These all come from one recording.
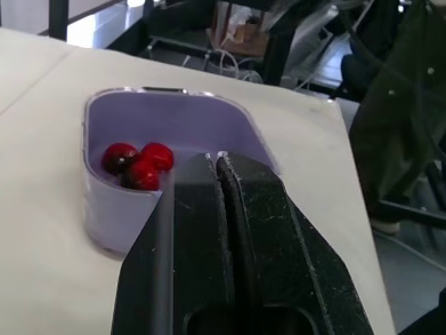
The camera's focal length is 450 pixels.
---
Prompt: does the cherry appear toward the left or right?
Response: Left

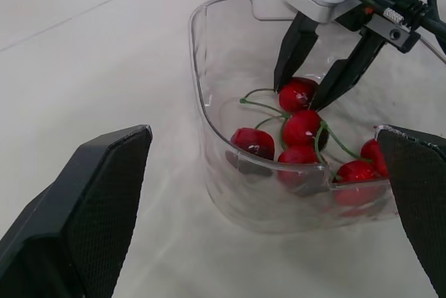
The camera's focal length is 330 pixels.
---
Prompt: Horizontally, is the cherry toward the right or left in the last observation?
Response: Right

